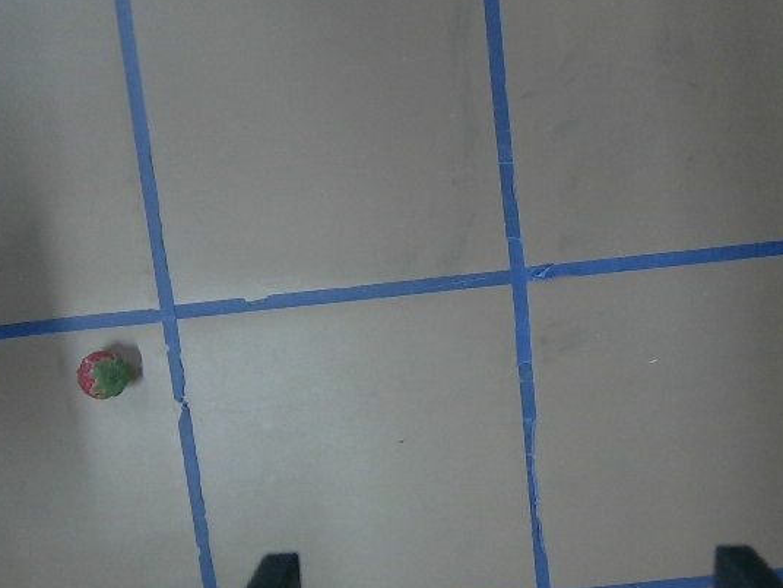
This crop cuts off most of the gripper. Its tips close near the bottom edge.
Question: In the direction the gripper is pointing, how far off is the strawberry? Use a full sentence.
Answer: Only counting the approach direction, the strawberry is forward of the fingertip plane by 288mm.

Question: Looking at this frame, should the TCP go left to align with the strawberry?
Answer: Yes

